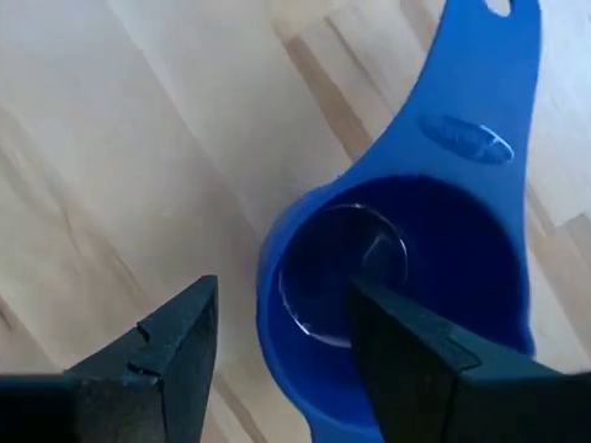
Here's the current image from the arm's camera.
Query: Could the fingertips reach the big blue cup seen at (434, 183) only by traveling more than 0.03m in a straight line? Yes or no?
Result: yes
Query: is the handle seen at (464, 115) on the left or right of the robot's hand in this shot?
Result: right
Query: In the image, is the big blue cup seen at (434, 183) up or down from the handle seen at (464, 115)?
Result: down
